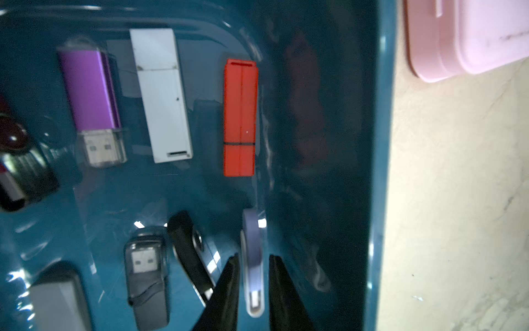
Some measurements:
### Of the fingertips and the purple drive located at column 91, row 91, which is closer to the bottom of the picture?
The fingertips

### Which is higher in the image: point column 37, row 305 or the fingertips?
The fingertips

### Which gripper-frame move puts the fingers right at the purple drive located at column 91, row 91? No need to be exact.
Left: 7 cm, up: 8 cm and forward: 2 cm

